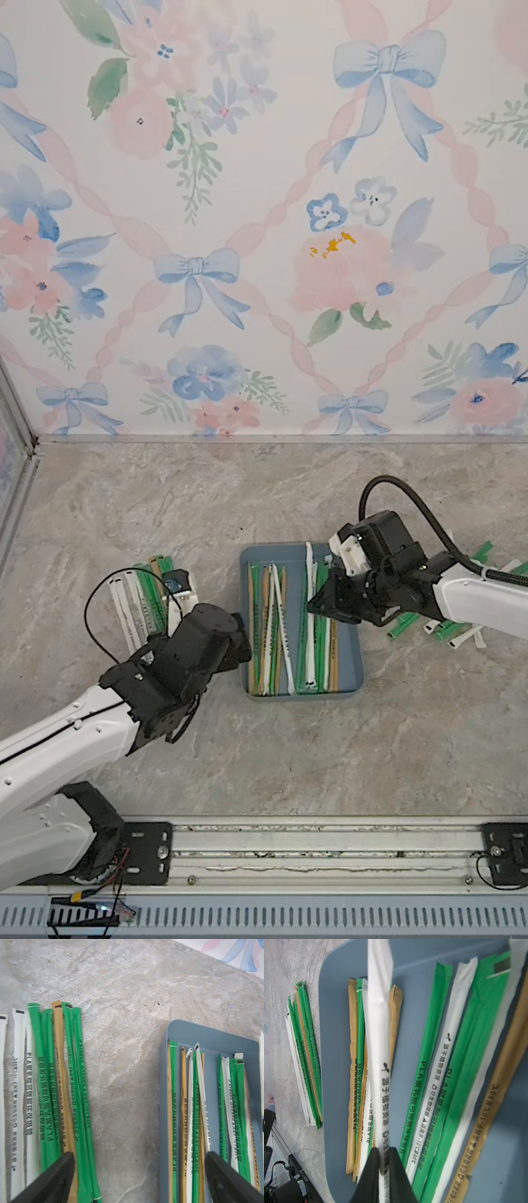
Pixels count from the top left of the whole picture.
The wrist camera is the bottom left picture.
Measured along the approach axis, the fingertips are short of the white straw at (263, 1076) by 10.5 centimetres.
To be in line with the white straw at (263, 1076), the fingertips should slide 15.6 centimetres right.
